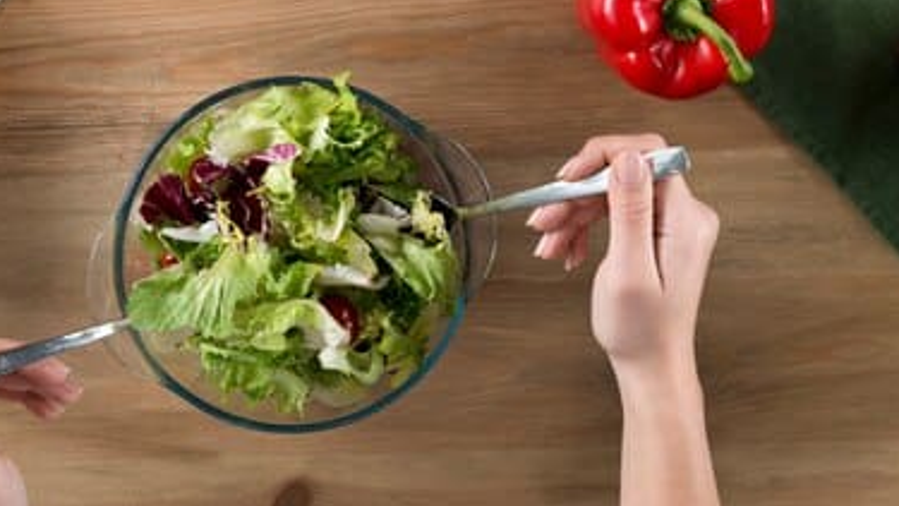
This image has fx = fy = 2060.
distance camera the glass salad bowl seen at (180, 356)
a. 40 inches b. 68 inches c. 23 inches d. 116 inches
a
For this image, determine the depth of the spot at pixel (353, 360).
a. 4 inches b. 9 inches c. 38 inches d. 18 inches
c
Where along the depth axis is the red bell pepper seen at (677, 5), counting from the camera?
a. 40 inches b. 85 inches c. 381 inches d. 180 inches
a
What is the depth value of the spot at pixel (178, 8)?
a. 42 inches b. 21 inches c. 86 inches
a
